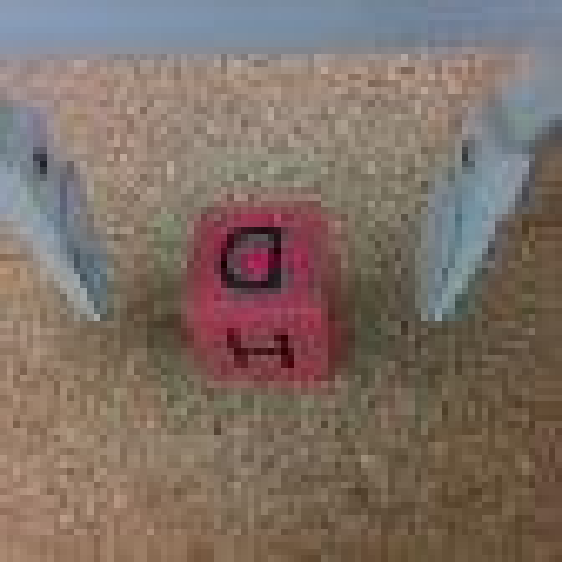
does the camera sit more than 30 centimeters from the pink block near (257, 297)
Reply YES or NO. NO
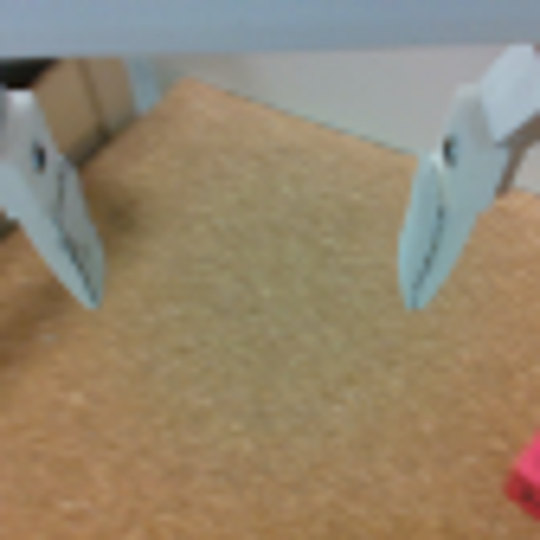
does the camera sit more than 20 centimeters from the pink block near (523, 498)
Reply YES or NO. YES
